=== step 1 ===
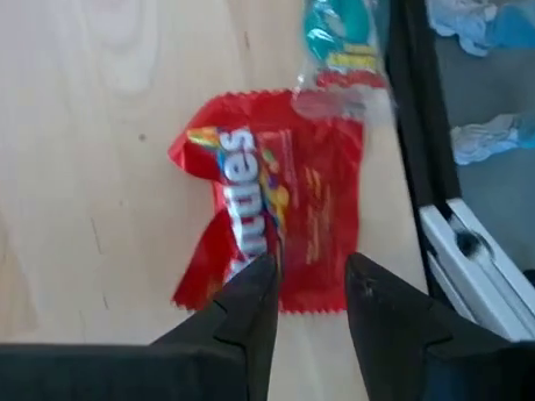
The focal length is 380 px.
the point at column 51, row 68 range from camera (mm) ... 125
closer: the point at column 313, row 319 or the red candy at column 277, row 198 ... red candy at column 277, row 198
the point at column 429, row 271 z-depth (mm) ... 147
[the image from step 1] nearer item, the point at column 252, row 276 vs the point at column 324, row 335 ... point at column 252, row 276
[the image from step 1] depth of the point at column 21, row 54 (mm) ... 123
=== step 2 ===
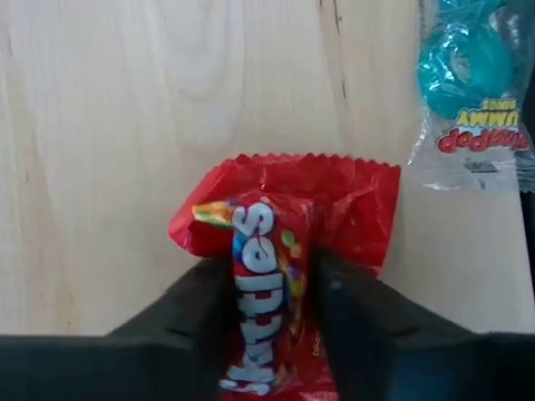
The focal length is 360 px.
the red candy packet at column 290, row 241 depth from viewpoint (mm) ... 82
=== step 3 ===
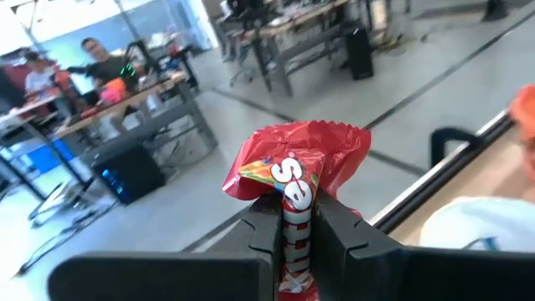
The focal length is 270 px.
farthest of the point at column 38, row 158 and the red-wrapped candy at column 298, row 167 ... point at column 38, row 158
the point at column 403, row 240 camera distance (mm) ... 440
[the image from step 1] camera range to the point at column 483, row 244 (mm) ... 138
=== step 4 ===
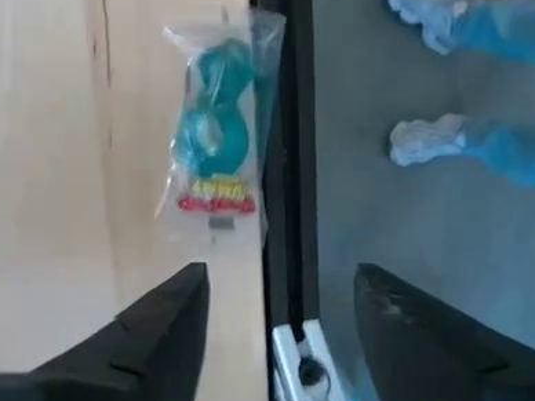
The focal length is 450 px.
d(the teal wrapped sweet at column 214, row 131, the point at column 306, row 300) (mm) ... 77
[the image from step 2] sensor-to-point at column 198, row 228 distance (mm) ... 82
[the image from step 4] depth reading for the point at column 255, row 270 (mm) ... 168
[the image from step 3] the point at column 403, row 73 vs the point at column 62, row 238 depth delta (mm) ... 600
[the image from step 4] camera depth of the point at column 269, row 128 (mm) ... 160
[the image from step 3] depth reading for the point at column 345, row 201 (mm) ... 1733
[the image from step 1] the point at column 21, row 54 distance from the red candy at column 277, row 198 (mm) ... 94
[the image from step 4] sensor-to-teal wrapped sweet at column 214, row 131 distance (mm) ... 150
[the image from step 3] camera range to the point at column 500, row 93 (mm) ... 2138
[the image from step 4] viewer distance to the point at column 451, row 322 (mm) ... 75
